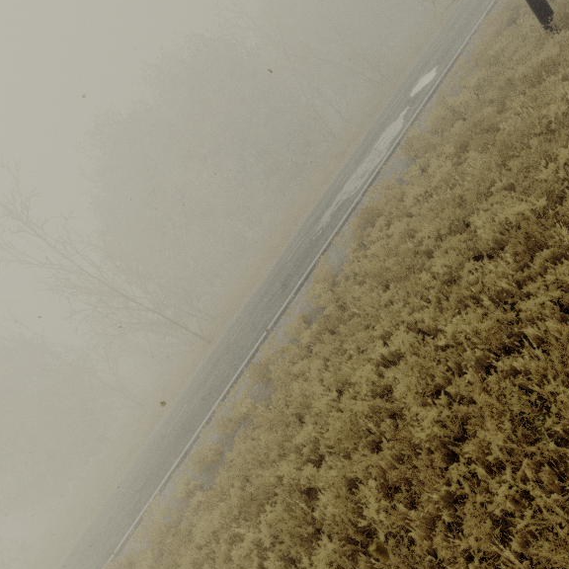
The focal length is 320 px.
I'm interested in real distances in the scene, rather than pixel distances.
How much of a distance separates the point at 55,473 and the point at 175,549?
2660 cm

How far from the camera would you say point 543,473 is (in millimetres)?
2741

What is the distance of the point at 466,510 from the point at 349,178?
1543 cm

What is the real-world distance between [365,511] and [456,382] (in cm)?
202

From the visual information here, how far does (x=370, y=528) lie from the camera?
4123mm

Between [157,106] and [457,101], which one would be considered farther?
[157,106]

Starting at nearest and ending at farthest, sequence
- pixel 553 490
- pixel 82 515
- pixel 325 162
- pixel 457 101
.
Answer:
pixel 553 490
pixel 457 101
pixel 82 515
pixel 325 162

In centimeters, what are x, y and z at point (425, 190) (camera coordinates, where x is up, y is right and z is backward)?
(246, 370, -822)

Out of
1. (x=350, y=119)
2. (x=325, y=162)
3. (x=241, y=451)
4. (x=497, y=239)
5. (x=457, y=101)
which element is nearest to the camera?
(x=497, y=239)

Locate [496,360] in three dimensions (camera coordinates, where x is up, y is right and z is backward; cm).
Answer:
(-103, 288, -414)

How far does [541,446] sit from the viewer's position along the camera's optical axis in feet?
9.76

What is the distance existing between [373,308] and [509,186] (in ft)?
11.4

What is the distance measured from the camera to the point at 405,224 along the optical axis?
720cm

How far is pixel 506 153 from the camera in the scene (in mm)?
6206

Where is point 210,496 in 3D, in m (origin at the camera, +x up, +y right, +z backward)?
(-4.76, -1.64, -7.01)

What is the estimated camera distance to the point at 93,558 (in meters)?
12.3

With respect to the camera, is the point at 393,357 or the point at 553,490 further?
the point at 393,357

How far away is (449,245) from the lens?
6192mm

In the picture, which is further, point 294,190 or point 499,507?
point 294,190

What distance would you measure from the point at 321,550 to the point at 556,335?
3.78 meters

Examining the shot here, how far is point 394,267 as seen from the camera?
20.8 ft

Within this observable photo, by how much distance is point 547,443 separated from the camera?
311 centimetres
